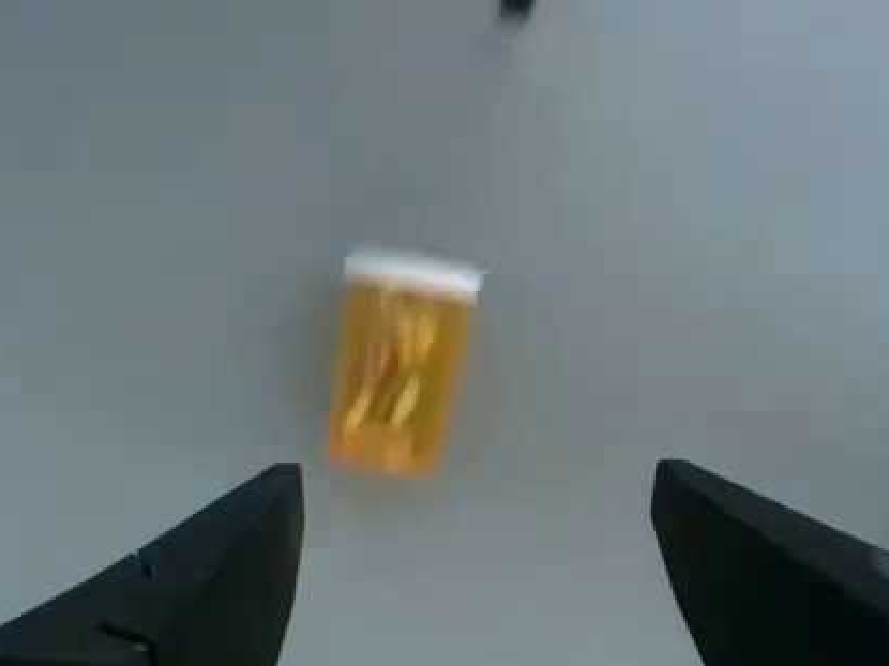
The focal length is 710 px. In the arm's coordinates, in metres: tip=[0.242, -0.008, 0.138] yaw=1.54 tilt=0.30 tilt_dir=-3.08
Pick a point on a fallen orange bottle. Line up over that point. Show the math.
Fallen orange bottle: at (397, 384)
Going straight down, the gripper lands at: (467, 403)
Offset right in the picture ≈ -0.024 m
Offset up in the picture ≈ 0.009 m
Picture right, in the arm's axes = (cos(yaw), sin(yaw)) = (cos(1.54), sin(1.54)) = (0.031, 1.000)
Picture up, in the arm's axes = (-sin(yaw), cos(yaw)) = (-1.000, 0.031)
Move = offset right * picture right + offset up * picture up = -0.024 * (0.031, 1.000) + 0.009 * (-1.000, 0.031) = (-0.010, -0.024) m
Target = tip + move = (0.242, -0.008) + (-0.010, -0.024) = (0.232, -0.032) m
Length of the move = sqrt((-0.010)^2 + (-0.024)^2) = 0.026 m
Lined up before moving (within 0.02 m)? 0.026 >= 0.02, so no
